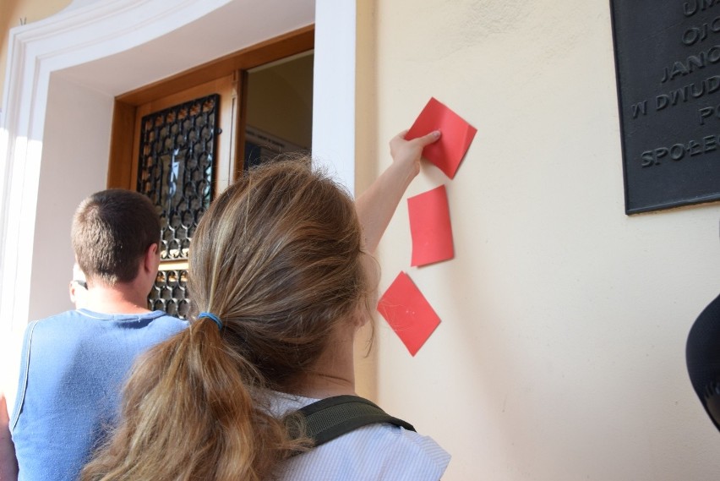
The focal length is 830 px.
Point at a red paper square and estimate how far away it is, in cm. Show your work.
Pixel: (408, 313)
Edges: (395, 279), (422, 346)
Apparent span = √((422 − 395)² + (346 − 279)²) = 72 px
True span ≈ 20.0 cm
Distance = focal length × true span / apparent span = 830 × 20.0 / 72 = 230.6 cm
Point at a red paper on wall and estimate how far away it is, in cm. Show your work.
Pixel: (430, 226)
Edges: (430, 190), (431, 263)
Apparent span = √((431 − 430)² + (263 − 190)²) = 73 px
True span ≈ 19.9 cm
Distance = focal length × true span / apparent span = 830 × 19.9 / 73 = 226.3 cm
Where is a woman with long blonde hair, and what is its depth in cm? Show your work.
Pixel: (270, 340)
Edges: (193, 479), (401, 134)
Apparent span = √((401 − 193)² + (479 − 134)²) = 403 px
True span ≈ 74.7 cm
Distance = focal length × true span / apparent span = 830 × 74.7 / 403 = 153.8 cm
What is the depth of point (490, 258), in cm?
214.8
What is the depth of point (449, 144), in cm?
225.1
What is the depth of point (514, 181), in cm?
211.6
